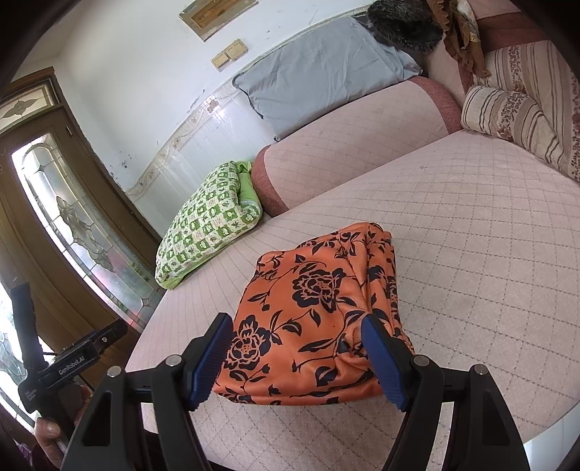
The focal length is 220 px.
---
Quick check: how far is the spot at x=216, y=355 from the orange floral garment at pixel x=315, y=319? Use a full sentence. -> The segment joining the spot at x=216, y=355 and the orange floral garment at pixel x=315, y=319 has a length of 15.5 cm.
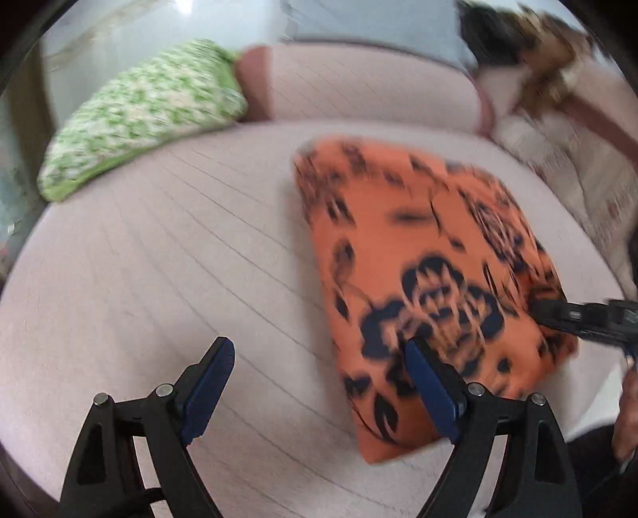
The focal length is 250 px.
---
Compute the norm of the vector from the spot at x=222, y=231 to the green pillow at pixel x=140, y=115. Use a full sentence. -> From the spot at x=222, y=231 to the green pillow at pixel x=140, y=115 it is 37.4 cm.
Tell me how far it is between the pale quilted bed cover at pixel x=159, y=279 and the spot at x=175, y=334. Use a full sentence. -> Going straight from the pale quilted bed cover at pixel x=159, y=279 to the spot at x=175, y=334 covers 6.3 cm.
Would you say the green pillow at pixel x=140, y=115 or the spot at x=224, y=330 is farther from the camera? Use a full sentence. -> Looking at the green pillow at pixel x=140, y=115 and the spot at x=224, y=330, the one further back is the green pillow at pixel x=140, y=115.
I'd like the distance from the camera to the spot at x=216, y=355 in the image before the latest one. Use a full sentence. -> The spot at x=216, y=355 in the image before the latest one is at a depth of 9.0 cm.
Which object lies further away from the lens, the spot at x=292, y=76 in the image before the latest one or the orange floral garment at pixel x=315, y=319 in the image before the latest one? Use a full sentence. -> Between the spot at x=292, y=76 in the image before the latest one and the orange floral garment at pixel x=315, y=319 in the image before the latest one, the one lying at greater depth is the spot at x=292, y=76 in the image before the latest one.
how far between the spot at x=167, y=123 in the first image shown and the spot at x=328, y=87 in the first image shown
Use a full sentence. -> The direct distance between the spot at x=167, y=123 in the first image shown and the spot at x=328, y=87 in the first image shown works out to 86.4 cm.
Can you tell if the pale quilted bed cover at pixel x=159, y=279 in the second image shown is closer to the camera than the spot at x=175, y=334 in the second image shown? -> No.
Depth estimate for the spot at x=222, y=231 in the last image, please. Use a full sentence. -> From where the picture was taken, the spot at x=222, y=231 in the last image is about 22.9 cm away.
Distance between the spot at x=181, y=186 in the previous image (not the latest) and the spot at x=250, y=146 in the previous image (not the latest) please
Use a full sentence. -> The distance from the spot at x=181, y=186 in the previous image (not the latest) to the spot at x=250, y=146 in the previous image (not the latest) is 50.3 cm.
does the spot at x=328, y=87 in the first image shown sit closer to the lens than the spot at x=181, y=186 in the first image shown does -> Yes.
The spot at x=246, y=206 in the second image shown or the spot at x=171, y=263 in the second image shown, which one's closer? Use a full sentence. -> Weighing the spot at x=171, y=263 in the second image shown against the spot at x=246, y=206 in the second image shown for camera distance, the nearer is the spot at x=171, y=263 in the second image shown.
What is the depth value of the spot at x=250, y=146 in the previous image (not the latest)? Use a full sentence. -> The depth of the spot at x=250, y=146 in the previous image (not the latest) is 97.2 cm.
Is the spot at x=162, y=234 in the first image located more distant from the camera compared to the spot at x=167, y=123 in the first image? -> Yes.
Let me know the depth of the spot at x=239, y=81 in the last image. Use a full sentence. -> The camera depth at the spot at x=239, y=81 in the last image is 45.4 cm.
